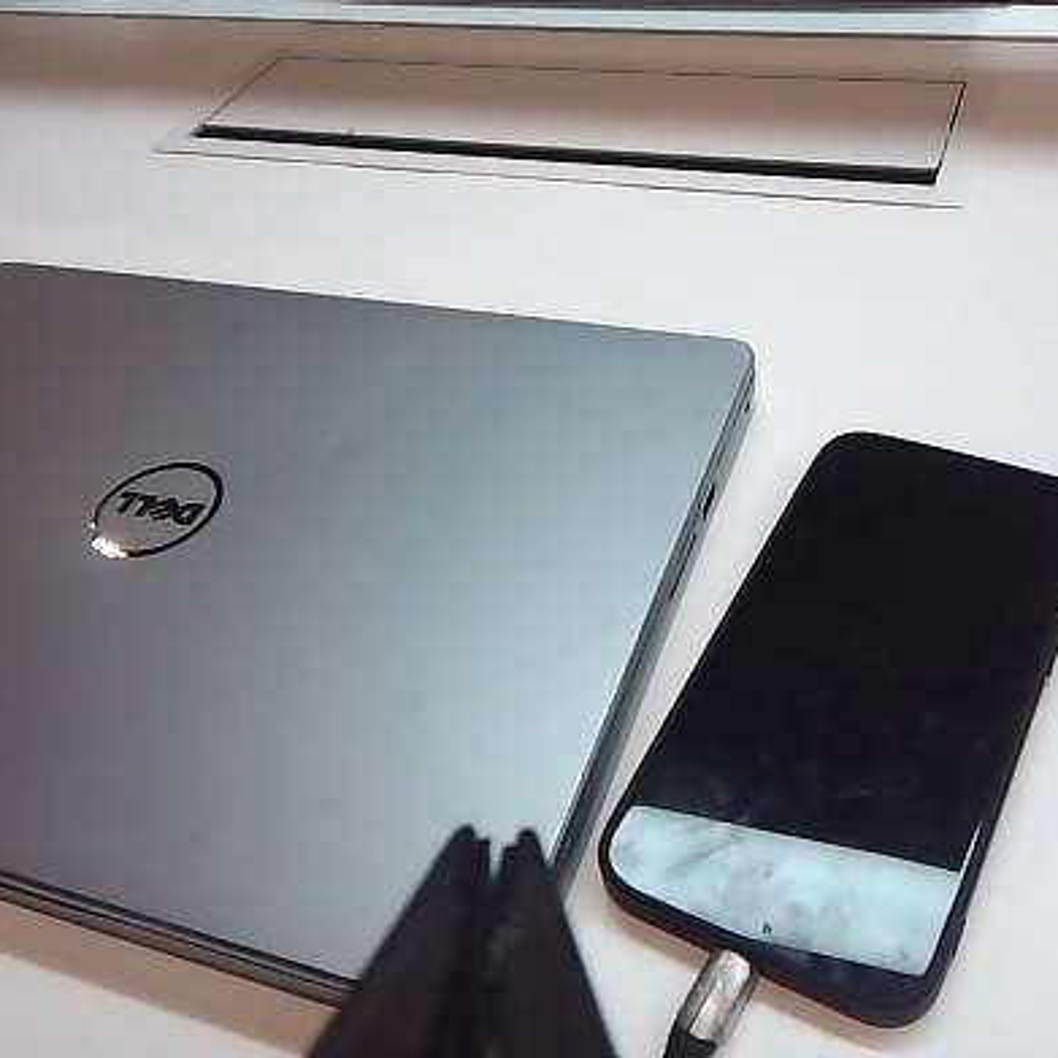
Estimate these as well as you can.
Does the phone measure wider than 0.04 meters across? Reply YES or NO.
YES
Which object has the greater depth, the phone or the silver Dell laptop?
silver Dell laptop
